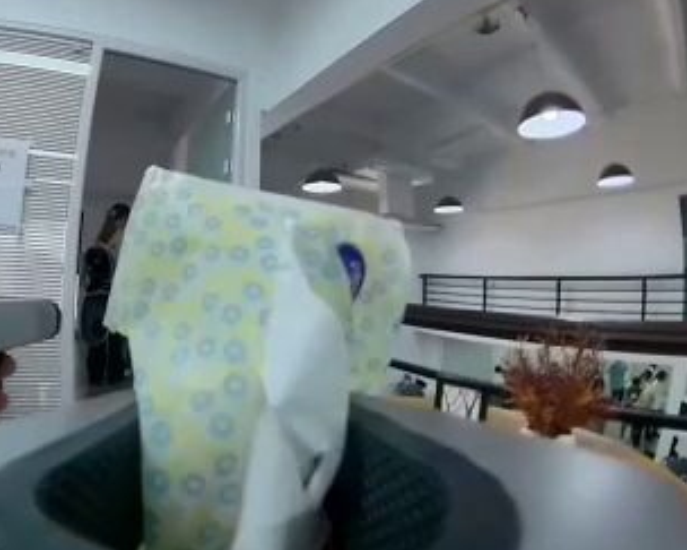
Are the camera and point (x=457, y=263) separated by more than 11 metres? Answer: no
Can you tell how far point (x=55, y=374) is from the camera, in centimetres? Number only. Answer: 120.3
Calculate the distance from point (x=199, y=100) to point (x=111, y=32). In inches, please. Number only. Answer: 28.0
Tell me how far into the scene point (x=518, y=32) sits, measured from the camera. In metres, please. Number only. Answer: 2.770
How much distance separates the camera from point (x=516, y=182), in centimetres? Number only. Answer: 518.7
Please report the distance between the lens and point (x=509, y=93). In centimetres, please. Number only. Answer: 380.1
